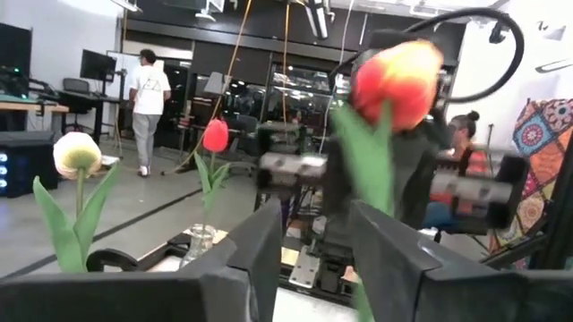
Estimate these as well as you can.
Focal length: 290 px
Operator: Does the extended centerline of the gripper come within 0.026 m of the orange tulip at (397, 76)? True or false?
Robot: false
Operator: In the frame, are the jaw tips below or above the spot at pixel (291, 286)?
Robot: In the frame, the jaw tips are above the spot at pixel (291, 286).
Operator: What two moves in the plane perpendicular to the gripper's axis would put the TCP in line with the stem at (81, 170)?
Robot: To center the stem at (81, 170) on the tool axis, the gripper moves 19.0 cm left and 3.4 cm down.
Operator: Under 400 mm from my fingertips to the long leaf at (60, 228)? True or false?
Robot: true
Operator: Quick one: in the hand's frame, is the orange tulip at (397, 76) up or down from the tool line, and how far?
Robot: The up/down move of the end effector in its own frame that lines it up with the orange tulip at (397, 76) is 4.8 cm up.
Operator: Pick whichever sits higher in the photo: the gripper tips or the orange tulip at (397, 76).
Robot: The orange tulip at (397, 76) is higher in the photo.
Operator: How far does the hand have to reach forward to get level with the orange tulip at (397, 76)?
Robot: The forward distance from the fingertips along the tool axis to the orange tulip at (397, 76) is 4.0 cm.
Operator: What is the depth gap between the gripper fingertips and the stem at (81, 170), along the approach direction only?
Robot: The along-axis distance from the fingertips to the stem at (81, 170) works out to 13.2 cm.
